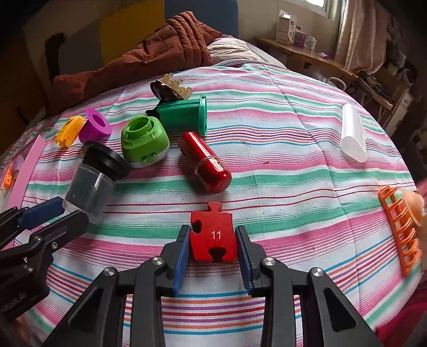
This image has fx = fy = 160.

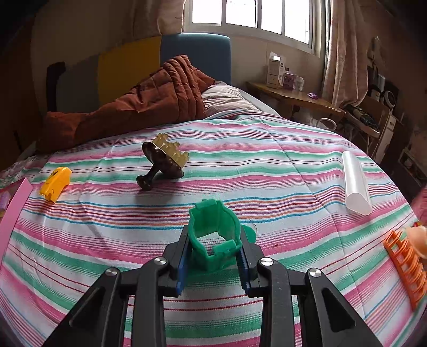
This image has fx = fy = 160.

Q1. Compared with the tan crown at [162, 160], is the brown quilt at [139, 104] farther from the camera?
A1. Yes.

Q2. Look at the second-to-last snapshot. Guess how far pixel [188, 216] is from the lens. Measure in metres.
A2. 0.135 meters.

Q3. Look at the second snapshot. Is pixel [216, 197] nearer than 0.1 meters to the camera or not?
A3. No.

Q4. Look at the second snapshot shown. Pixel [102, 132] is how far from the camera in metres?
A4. 0.292 meters.

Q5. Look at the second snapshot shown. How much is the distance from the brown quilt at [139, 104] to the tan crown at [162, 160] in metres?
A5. 0.249 meters.

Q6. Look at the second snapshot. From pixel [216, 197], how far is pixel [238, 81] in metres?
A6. 1.097 meters.

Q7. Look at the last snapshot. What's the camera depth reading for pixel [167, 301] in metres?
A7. 0.100 meters.

